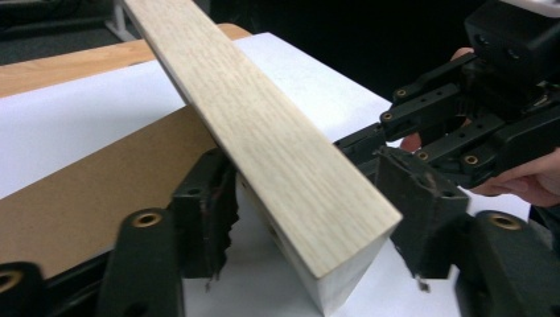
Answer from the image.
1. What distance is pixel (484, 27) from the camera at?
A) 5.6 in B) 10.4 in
A
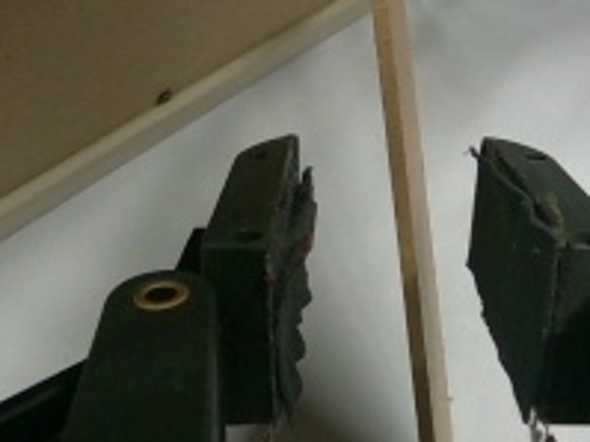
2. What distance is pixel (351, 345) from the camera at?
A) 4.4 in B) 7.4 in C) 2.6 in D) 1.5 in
B
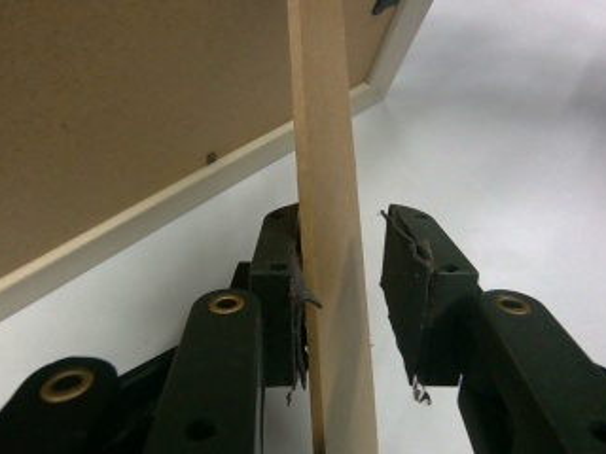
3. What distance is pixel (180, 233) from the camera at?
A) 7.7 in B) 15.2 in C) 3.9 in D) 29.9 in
A
